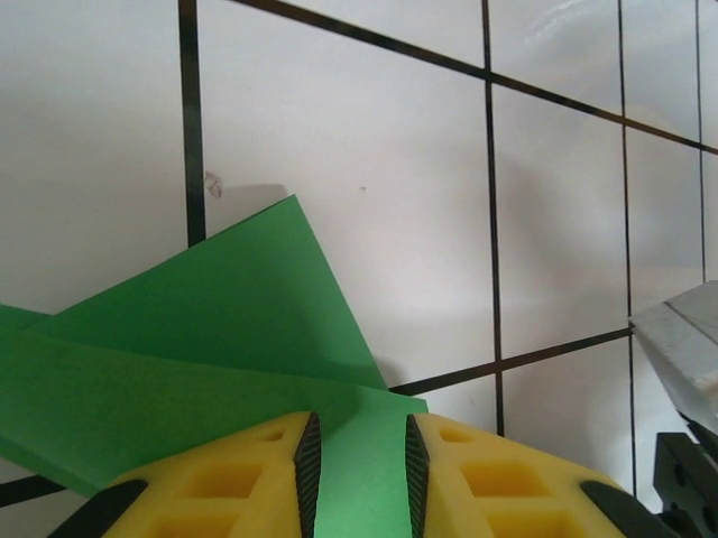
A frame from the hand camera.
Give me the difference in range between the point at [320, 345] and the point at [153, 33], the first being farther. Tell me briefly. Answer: By about 0.8 inches.
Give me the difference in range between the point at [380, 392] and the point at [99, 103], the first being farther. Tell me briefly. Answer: By about 1.3 inches.
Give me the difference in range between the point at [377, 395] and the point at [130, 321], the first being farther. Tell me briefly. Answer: By about 1.2 inches.
